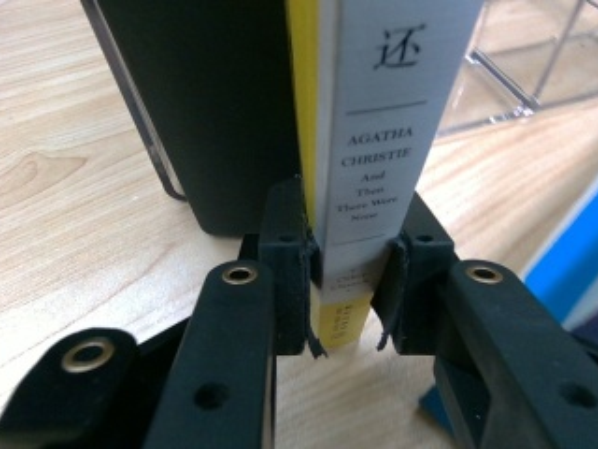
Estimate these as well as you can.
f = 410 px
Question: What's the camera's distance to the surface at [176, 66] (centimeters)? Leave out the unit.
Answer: 9

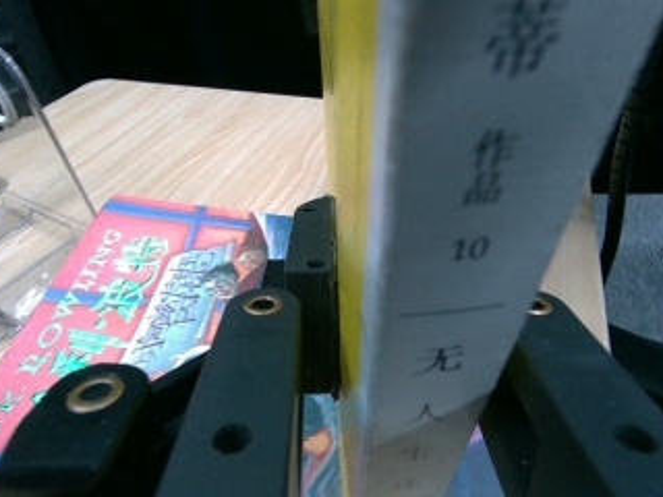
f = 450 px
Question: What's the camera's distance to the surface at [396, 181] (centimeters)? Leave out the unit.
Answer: 4

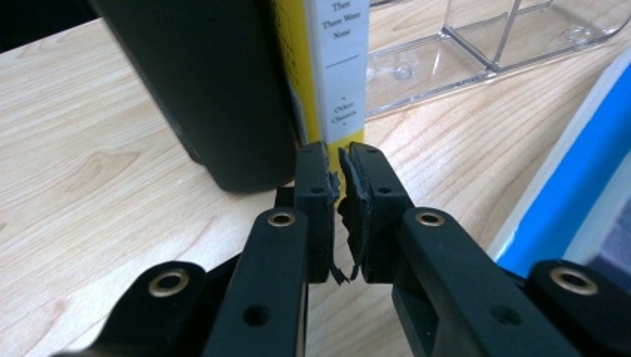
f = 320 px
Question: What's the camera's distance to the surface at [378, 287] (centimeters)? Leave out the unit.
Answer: 12

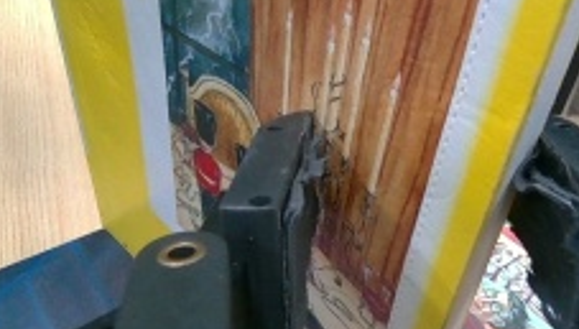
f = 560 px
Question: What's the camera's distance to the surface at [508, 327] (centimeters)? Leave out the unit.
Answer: 19

